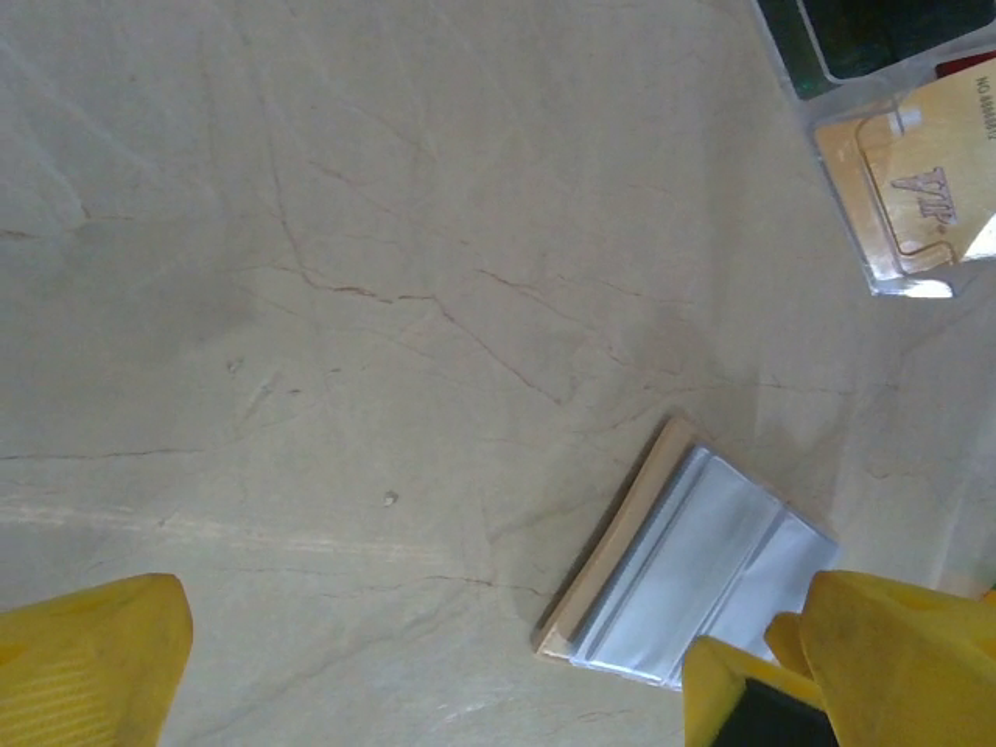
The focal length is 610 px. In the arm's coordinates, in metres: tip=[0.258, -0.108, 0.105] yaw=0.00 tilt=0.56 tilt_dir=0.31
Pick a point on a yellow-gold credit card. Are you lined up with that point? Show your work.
Yellow-gold credit card: pixel (934, 171)
Spot straight below the gripper: (325, 425)
Offset right in the image ≈ 0.210 m
Offset up in the image ≈ 0.066 m
Image right, in the arm's axes = (cos(yaw), sin(yaw)) = (cos(0.00), sin(0.00)) = (1.000, 0.000)
Image up, in the arm's axes = (-sin(yaw), cos(yaw)) = (0.000, 1.000)
Move = offset right · image right + offset up · image up = 0.210 · (1.000, 0.000) + 0.066 · (0.000, 1.000) = (0.210, 0.066) m
Target = tip + move = (0.258, -0.108) + (0.210, 0.066) = (0.468, -0.042) m
Length of the move = √(0.210² + 0.066²) = 0.220 m
Lined up (within 0.02 m)? 0.220 ≥ 0.02, so no
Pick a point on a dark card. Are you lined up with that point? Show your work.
Dark card: pixel (887, 33)
Spot straight below the gripper: (325, 425)
Offset right in the image ≈ 0.170 m
Offset up in the image ≈ 0.106 m
Image right, in the arm's axes = (cos(yaw), sin(yaw)) = (cos(0.00), sin(0.00)) = (1.000, 0.000)
Image up, in the arm's axes = (-sin(yaw), cos(yaw)) = (0.000, 1.000)
Move = offset right · image right + offset up · image up = 0.170 · (1.000, 0.000) + 0.106 · (0.000, 1.000) = (0.170, 0.106) m
Target = tip + move = (0.258, -0.108) + (0.170, 0.106) = (0.428, -0.002) m
Length of the move = √(0.170² + 0.106²) = 0.200 m
Lined up (within 0.02 m)? 0.200 ≥ 0.02, so no
